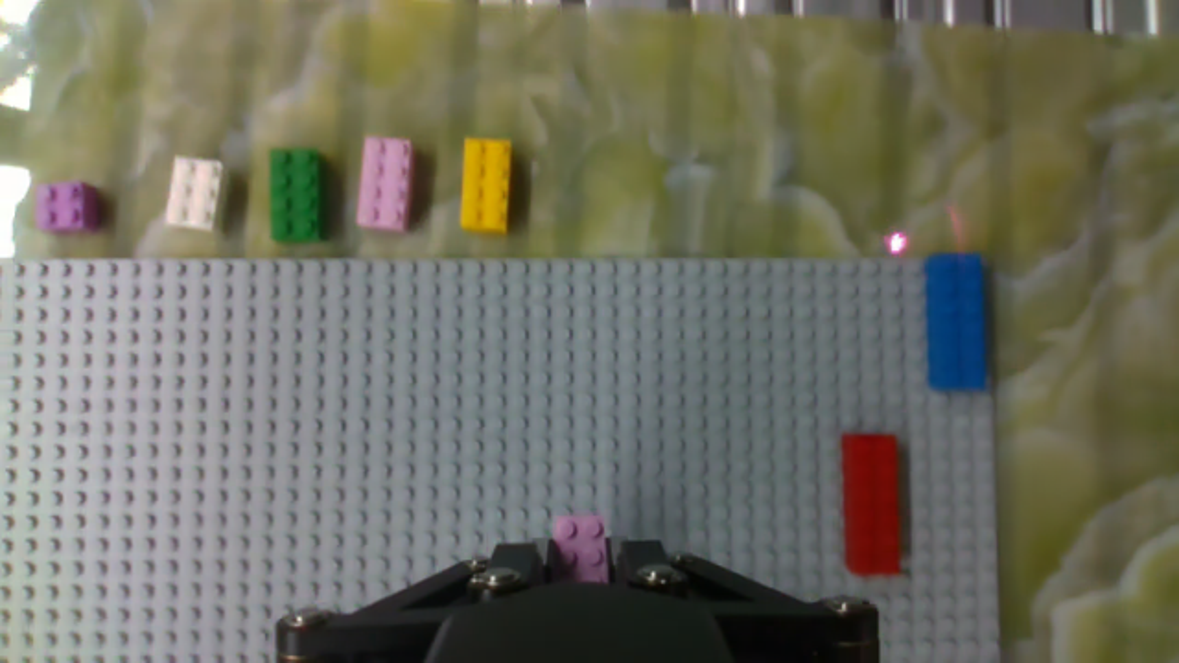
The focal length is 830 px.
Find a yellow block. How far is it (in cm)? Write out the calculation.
Pixel: (485, 153)
Edge pixels: (484, 230), (487, 140)
Size in the image = sqrt((487 - 484)**2 + (230 - 140)**2) = 90 px
Real size ~ 3.2 cm
Depth = focal length * real size / size in the image = 830 * 3.2 / 90 = 29.5 cm
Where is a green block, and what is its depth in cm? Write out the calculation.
Pixel: (297, 201)
Edge pixels: (296, 150), (296, 242)
Size in the image = 242 - 150 = 92 px
Real size ~ 3.2 cm
Depth = focal length * real size / size in the image = 830 * 3.2 / 92 = 28.9 cm
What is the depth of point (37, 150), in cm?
29.7
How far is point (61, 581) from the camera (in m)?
0.29
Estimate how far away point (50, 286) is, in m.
0.29
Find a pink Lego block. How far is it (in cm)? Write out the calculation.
Pixel: (387, 174)
Edge pixels: (382, 228), (389, 138)
Size in the image = sqrt((389 - 382)**2 + (228 - 138)**2) = 90 px
Real size ~ 3.2 cm
Depth = focal length * real size / size in the image = 830 * 3.2 / 90 = 29.5 cm
